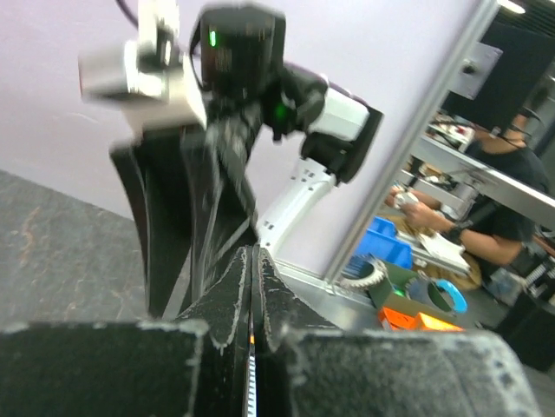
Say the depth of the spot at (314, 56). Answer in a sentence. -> It's 753 millimeters away.
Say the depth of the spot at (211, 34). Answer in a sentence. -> It's 265 millimeters away.
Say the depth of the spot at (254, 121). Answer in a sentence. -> It's 324 millimeters away.
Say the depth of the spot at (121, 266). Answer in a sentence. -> It's 675 millimeters away.
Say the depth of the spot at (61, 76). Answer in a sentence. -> It's 757 millimeters away.
